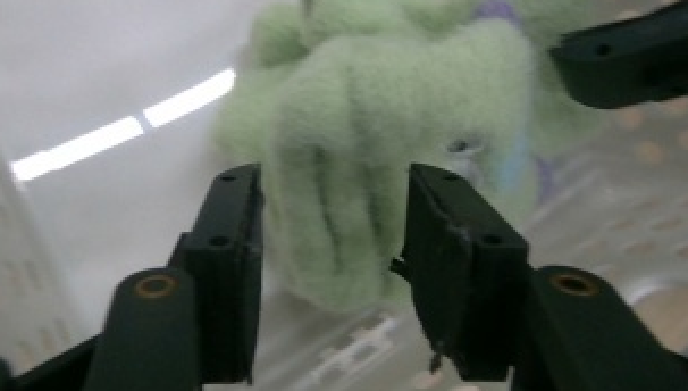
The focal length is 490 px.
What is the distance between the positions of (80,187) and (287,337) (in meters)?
0.076

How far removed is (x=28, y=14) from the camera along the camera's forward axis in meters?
0.134

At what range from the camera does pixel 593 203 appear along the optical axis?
203 millimetres

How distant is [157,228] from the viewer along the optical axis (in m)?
0.143

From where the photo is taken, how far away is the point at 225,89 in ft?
0.506

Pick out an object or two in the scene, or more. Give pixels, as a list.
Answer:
- glove (362, 123)

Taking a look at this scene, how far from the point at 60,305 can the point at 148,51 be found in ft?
0.257

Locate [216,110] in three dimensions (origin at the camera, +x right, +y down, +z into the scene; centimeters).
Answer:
(-4.0, -2.6, 14.9)

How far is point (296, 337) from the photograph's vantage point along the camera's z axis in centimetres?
15.5

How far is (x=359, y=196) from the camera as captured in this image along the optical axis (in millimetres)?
125

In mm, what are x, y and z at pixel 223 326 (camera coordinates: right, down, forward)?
(-18, 20, 74)

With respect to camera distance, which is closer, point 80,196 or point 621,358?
point 621,358

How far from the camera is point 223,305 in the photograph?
0.241 feet

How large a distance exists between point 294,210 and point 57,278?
7.0 centimetres

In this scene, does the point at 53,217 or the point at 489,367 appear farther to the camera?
the point at 53,217

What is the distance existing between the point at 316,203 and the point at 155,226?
55 mm

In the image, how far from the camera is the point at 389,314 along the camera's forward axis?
6.57 inches
